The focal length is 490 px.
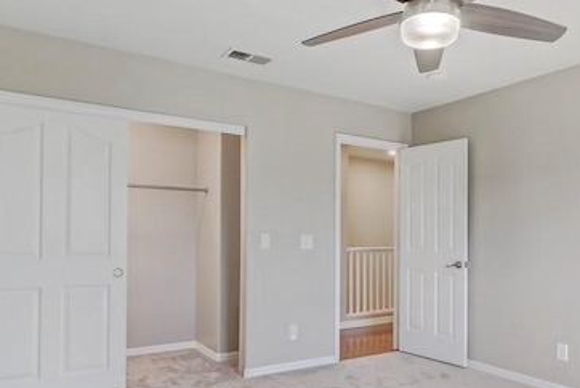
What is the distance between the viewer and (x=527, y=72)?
382cm

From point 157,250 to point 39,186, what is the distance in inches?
68.6

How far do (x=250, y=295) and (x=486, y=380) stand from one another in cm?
208

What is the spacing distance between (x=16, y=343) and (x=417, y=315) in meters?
3.35

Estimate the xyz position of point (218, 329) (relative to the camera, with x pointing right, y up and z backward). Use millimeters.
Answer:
(-660, -1294, -4629)

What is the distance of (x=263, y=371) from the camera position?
4089 mm

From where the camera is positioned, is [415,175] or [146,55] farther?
[415,175]

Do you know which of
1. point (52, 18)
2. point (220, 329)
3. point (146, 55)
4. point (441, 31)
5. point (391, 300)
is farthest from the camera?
point (391, 300)

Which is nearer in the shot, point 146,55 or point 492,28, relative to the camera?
point 492,28

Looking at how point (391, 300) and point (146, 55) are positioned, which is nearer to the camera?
point (146, 55)

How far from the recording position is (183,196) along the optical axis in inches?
205

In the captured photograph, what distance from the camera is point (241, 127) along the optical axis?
4220 mm

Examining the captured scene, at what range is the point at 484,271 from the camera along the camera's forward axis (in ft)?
13.7

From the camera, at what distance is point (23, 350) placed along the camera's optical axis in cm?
332

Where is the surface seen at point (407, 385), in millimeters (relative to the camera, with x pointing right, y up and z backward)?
(942, -1525, -3717)

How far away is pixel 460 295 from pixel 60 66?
363 centimetres

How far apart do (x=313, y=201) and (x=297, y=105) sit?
0.87m

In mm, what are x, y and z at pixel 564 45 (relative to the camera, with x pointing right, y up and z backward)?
(1864, 993, -3271)

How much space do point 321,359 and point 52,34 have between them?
10.8 feet

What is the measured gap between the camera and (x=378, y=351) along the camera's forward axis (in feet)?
16.0

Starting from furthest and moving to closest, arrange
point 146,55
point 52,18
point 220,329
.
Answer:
point 220,329 → point 146,55 → point 52,18

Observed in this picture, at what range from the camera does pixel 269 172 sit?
431 cm

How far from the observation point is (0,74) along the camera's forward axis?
3.39m
